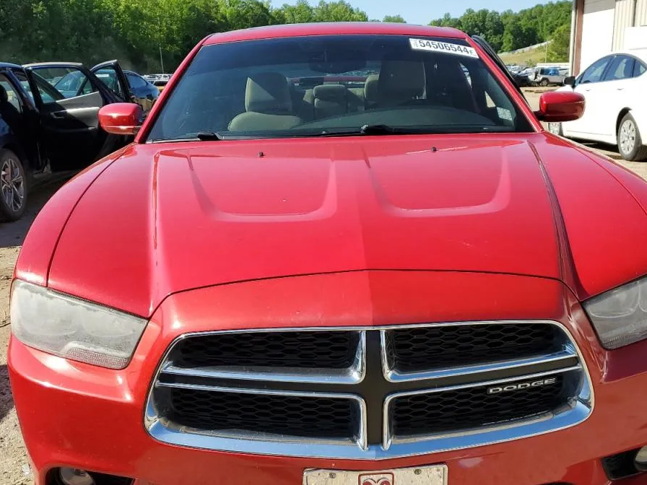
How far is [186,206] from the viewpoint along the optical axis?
6.16 ft

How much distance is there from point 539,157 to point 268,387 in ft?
4.21

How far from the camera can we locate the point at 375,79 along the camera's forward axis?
115 inches

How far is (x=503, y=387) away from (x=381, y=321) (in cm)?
35

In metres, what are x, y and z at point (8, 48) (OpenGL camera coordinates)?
(-23.86, 14.64, -52.45)

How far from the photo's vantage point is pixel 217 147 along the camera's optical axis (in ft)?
8.09

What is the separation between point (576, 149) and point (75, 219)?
1734 mm

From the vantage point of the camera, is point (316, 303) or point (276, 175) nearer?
point (316, 303)

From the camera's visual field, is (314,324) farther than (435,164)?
No

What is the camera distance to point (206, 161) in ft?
7.48

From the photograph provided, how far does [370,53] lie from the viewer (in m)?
3.06

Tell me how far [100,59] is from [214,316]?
66.5 meters

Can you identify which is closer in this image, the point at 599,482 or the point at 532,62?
the point at 599,482

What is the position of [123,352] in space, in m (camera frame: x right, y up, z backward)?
(-0.46, -0.26, -1.55)

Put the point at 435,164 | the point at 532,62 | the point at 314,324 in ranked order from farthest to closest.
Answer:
the point at 532,62, the point at 435,164, the point at 314,324

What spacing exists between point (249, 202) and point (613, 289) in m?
0.98

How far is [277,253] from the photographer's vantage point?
1.60 m

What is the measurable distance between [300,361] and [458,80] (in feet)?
6.19

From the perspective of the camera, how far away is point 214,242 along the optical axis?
1.67 m

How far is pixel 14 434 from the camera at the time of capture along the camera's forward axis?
8.67ft

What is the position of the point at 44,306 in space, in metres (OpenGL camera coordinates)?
(-0.68, -0.16, -1.66)

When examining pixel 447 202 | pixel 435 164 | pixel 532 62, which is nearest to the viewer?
pixel 447 202

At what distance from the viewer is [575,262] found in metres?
1.63
